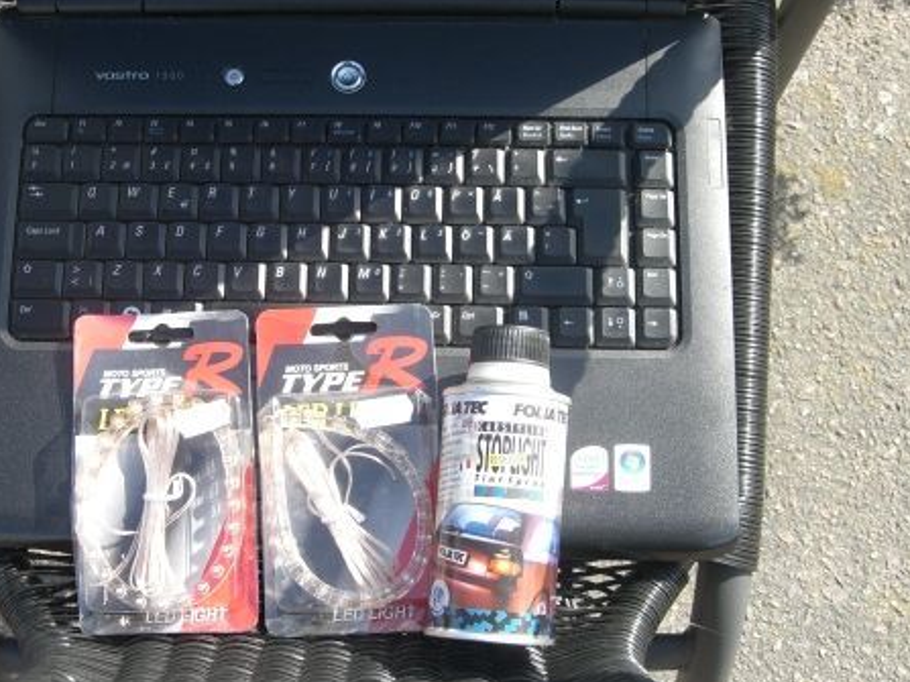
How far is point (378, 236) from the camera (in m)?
0.66
